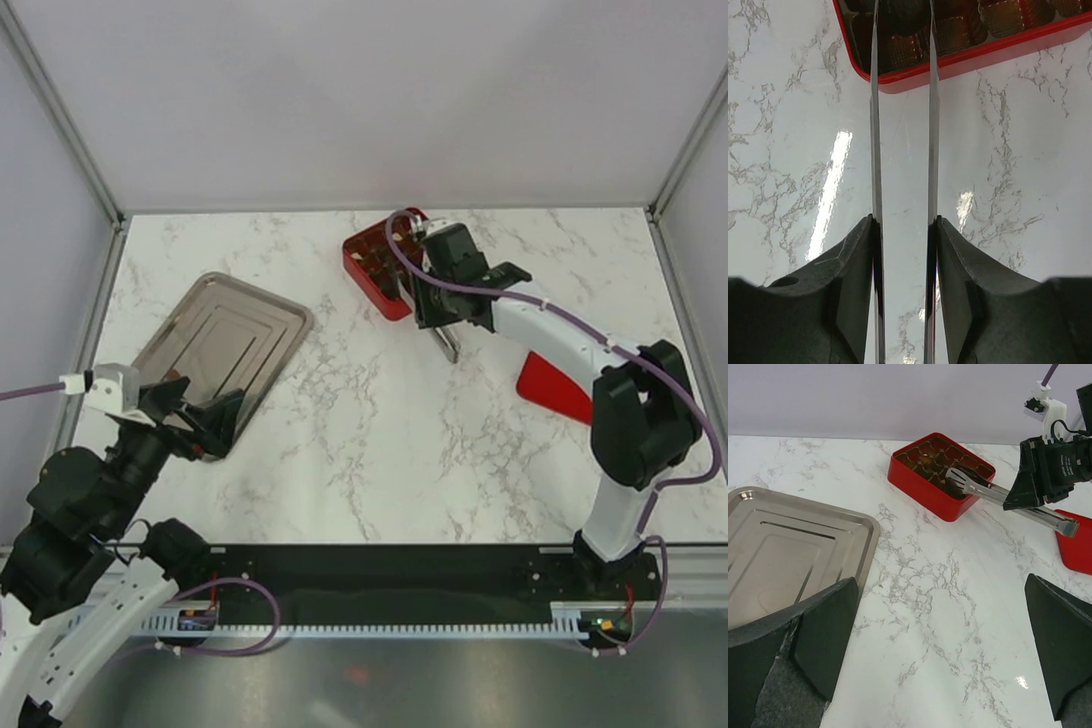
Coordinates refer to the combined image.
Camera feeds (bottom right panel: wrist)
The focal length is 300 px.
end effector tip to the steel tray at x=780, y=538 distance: 16.8 in
